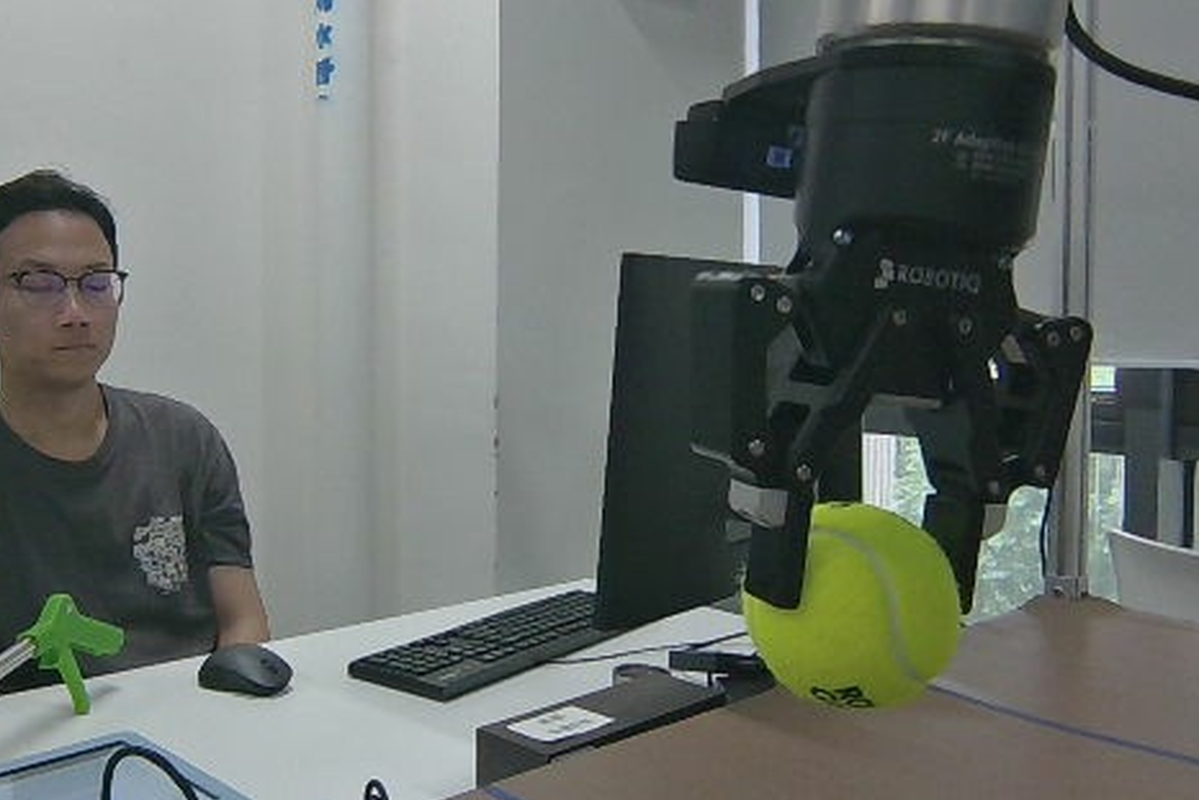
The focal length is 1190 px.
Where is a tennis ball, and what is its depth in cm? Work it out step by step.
Position in the image: (870, 631)
Edges: (795, 691), (926, 532)
Size in pixels = sqrt((926 - 795)**2 + (691 - 532)**2) = 206 px
True size ~ 6.4 cm
Depth = focal length * true size / size in pixels = 1190 * 6.4 / 206 = 37.0 cm
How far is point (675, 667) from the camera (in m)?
1.26
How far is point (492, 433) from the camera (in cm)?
238.6
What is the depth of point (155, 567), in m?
1.54
